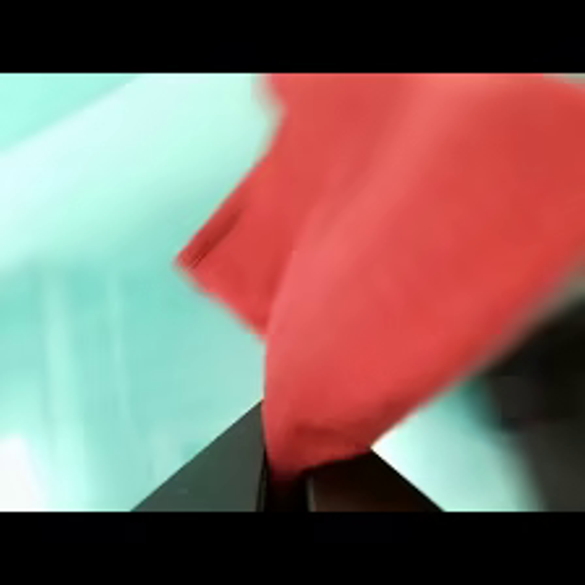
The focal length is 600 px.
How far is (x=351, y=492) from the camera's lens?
0.361 ft

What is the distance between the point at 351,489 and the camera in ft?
0.364

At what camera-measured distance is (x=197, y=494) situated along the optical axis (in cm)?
10.9

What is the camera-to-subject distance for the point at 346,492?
0.363 feet
